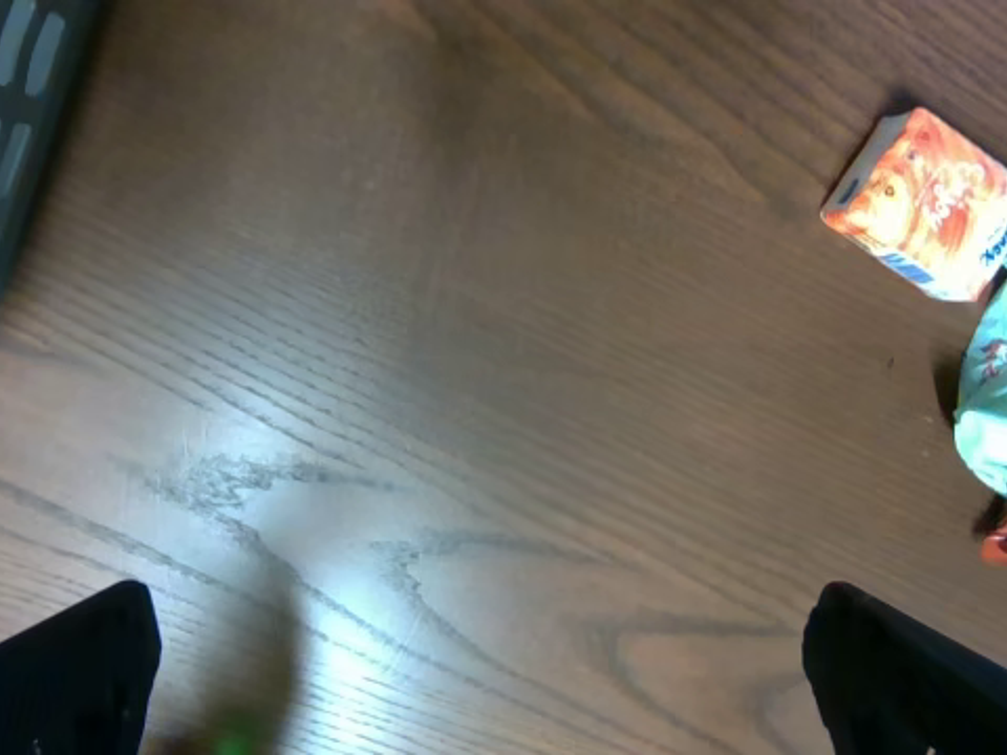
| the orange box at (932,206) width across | 7 centimetres |
